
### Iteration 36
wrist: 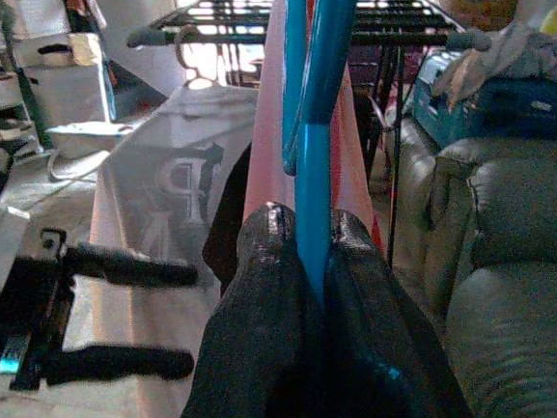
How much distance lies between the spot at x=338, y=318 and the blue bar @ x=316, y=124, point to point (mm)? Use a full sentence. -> The spot at x=338, y=318 and the blue bar @ x=316, y=124 sit about 39 mm from each other.
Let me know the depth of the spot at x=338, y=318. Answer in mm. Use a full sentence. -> The spot at x=338, y=318 sits 64 mm from the camera.
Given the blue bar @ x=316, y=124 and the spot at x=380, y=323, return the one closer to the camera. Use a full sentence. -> The blue bar @ x=316, y=124 and the spot at x=380, y=323 differ in depth, and the closer of them is the spot at x=380, y=323.
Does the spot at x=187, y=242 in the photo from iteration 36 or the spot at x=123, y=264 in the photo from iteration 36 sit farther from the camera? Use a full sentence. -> Comparing the spot at x=123, y=264 in the photo from iteration 36 and the spot at x=187, y=242 in the photo from iteration 36, the more distant object is the spot at x=187, y=242 in the photo from iteration 36.

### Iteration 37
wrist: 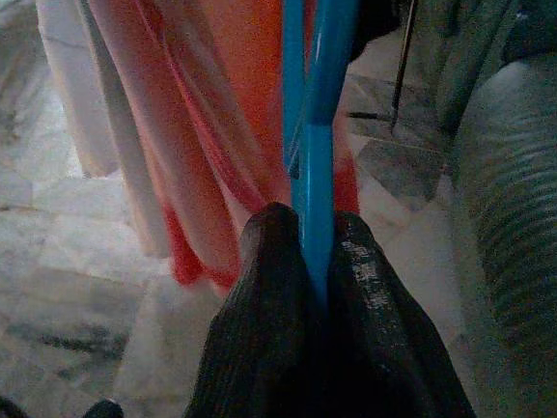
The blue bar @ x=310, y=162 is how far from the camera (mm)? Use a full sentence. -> Measured from the camera, the blue bar @ x=310, y=162 is 75 mm away.
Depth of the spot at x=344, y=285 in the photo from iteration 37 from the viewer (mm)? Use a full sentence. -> The z-distance from the camera to the spot at x=344, y=285 in the photo from iteration 37 is 64 mm.

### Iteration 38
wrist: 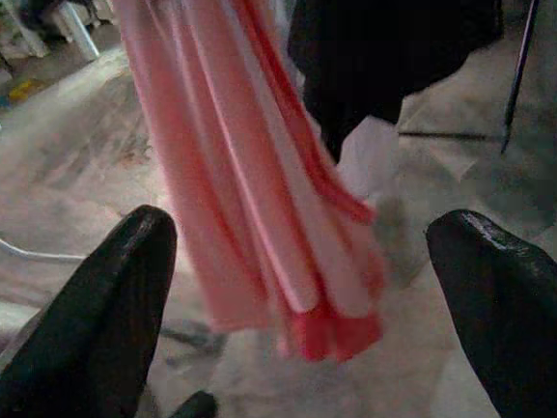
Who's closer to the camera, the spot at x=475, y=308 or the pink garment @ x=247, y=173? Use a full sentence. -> Comparing the spot at x=475, y=308 and the pink garment @ x=247, y=173, the smaller distance from the camera belongs to the spot at x=475, y=308.
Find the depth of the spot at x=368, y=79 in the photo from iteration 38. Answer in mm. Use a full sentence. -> In camera coordinates, the spot at x=368, y=79 in the photo from iteration 38 has a depth of 547 mm.

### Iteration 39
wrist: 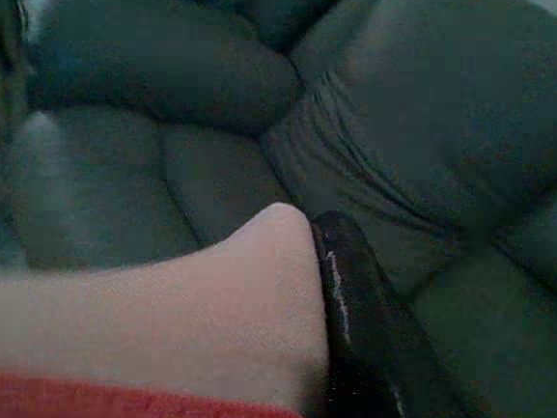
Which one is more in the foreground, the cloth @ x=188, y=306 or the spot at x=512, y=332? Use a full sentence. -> Between the spot at x=512, y=332 and the cloth @ x=188, y=306, the nearer to the camera turns out to be the cloth @ x=188, y=306.
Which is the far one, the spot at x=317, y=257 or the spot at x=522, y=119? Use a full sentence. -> For the spot at x=317, y=257 versus the spot at x=522, y=119, the deeper object is the spot at x=522, y=119.
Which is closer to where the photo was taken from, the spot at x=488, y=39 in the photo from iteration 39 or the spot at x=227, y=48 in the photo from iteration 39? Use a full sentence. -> Of the spot at x=488, y=39 in the photo from iteration 39 and the spot at x=227, y=48 in the photo from iteration 39, the one in front from the camera's view is the spot at x=488, y=39 in the photo from iteration 39.
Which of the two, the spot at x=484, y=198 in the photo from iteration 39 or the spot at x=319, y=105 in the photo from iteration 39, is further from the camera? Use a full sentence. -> Depth comparison of the spot at x=484, y=198 in the photo from iteration 39 and the spot at x=319, y=105 in the photo from iteration 39: the farther is the spot at x=319, y=105 in the photo from iteration 39.
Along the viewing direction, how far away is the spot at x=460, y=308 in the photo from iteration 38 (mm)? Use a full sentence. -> From where the picture was taken, the spot at x=460, y=308 in the photo from iteration 38 is about 87 mm away.
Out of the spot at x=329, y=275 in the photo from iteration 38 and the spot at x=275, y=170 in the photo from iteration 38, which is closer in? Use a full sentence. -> Of the spot at x=329, y=275 in the photo from iteration 38 and the spot at x=275, y=170 in the photo from iteration 38, the shallower in depth is the spot at x=275, y=170 in the photo from iteration 38.
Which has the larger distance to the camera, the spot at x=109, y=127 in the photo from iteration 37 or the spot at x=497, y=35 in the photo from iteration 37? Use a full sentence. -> For the spot at x=109, y=127 in the photo from iteration 37 versus the spot at x=497, y=35 in the photo from iteration 37, the deeper object is the spot at x=497, y=35 in the photo from iteration 37.
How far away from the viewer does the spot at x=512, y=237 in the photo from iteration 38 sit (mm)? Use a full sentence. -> The camera's distance to the spot at x=512, y=237 in the photo from iteration 38 comes out to 79 mm.
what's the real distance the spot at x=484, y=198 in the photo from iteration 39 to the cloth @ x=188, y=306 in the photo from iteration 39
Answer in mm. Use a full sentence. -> The straight-line distance between the spot at x=484, y=198 in the photo from iteration 39 and the cloth @ x=188, y=306 in the photo from iteration 39 is 766 mm.
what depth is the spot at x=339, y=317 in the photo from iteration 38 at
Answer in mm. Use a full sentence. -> The spot at x=339, y=317 in the photo from iteration 38 has a depth from the camera of 410 mm.
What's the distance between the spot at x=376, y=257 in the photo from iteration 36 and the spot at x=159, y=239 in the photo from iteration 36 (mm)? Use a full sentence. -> A string stretched from the spot at x=376, y=257 in the photo from iteration 36 to the spot at x=159, y=239 in the photo from iteration 36 would measure 628 mm.
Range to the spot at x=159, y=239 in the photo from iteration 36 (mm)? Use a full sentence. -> The camera's distance to the spot at x=159, y=239 in the photo from iteration 36 comes out to 660 mm.
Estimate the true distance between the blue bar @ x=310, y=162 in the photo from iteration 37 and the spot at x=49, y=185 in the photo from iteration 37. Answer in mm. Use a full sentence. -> distance from the blue bar @ x=310, y=162 in the photo from iteration 37 to the spot at x=49, y=185 in the photo from iteration 37 is roughly 1161 mm
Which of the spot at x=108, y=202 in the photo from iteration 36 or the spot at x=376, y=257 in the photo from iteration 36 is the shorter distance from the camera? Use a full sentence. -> Between the spot at x=108, y=202 in the photo from iteration 36 and the spot at x=376, y=257 in the photo from iteration 36, the lens is nearest to the spot at x=376, y=257 in the photo from iteration 36.
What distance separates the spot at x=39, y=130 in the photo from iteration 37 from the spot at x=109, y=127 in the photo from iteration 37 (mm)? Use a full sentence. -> Between the spot at x=39, y=130 in the photo from iteration 37 and the spot at x=109, y=127 in the photo from iteration 37, the distance is 807 mm.
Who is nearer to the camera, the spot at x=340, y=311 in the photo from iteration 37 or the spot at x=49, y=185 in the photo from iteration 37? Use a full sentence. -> Between the spot at x=340, y=311 in the photo from iteration 37 and the spot at x=49, y=185 in the photo from iteration 37, the lens is nearest to the spot at x=340, y=311 in the photo from iteration 37.
